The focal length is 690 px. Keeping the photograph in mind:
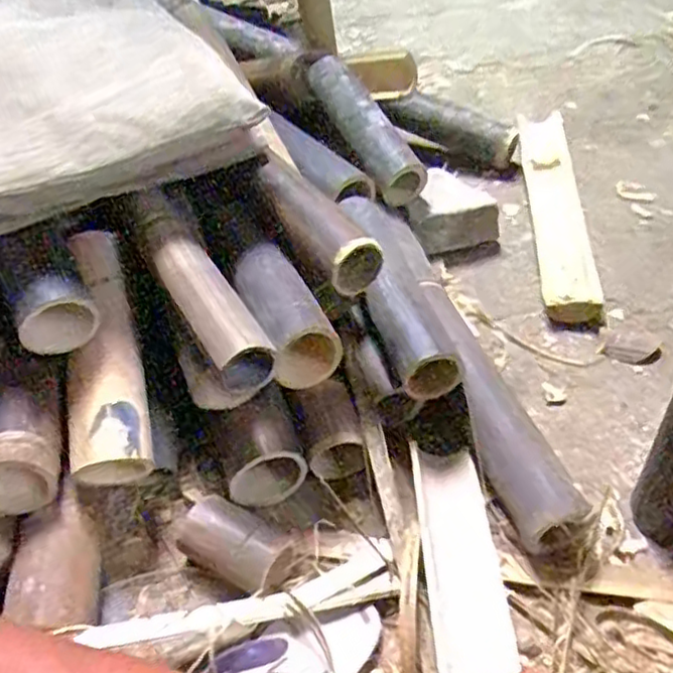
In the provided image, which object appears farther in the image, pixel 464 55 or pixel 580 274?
pixel 464 55

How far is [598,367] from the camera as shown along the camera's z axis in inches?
30.53

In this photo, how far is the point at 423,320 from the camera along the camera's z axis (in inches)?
26.93

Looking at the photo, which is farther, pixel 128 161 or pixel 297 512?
pixel 297 512

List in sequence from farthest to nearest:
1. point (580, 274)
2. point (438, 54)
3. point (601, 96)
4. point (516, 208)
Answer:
point (438, 54)
point (601, 96)
point (516, 208)
point (580, 274)

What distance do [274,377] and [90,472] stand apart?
0.178m

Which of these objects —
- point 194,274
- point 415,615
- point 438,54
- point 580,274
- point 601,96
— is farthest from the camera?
point 438,54

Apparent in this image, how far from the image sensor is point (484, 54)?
1357 millimetres

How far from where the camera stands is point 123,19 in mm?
716

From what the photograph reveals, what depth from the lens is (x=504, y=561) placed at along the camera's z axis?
0.609 metres

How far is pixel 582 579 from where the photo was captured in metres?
0.587

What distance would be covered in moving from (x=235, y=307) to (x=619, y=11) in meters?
1.226

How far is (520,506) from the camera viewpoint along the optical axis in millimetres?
603

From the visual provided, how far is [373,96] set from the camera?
0.954 m

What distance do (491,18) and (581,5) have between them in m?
0.200

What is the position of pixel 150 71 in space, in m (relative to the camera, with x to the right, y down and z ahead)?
(-0.176, -0.252, 0.659)

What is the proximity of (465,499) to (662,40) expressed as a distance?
1.132 m

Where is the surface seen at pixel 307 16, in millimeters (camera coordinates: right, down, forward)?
(-46, -512, 1110)

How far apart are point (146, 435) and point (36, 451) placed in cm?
8.9

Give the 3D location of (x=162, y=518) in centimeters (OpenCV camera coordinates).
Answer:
(-16.6, 17.4, 66.4)

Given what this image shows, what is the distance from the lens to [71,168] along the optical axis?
57.5 centimetres

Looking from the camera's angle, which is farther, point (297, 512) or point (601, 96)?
point (601, 96)

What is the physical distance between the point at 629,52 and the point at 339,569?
118.1cm
